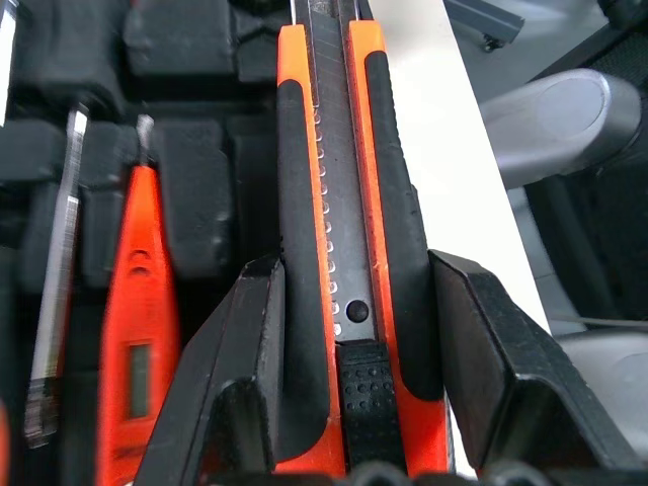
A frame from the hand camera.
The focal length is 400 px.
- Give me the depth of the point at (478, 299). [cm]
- Roughly 7 centimeters.
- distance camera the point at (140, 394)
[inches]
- Depth: 4 inches.
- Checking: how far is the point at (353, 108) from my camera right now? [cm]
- Maybe 11 centimeters.
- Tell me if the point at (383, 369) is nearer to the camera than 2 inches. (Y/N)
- N.
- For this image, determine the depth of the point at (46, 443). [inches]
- Roughly 4 inches.
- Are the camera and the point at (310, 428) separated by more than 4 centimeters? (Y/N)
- Y.
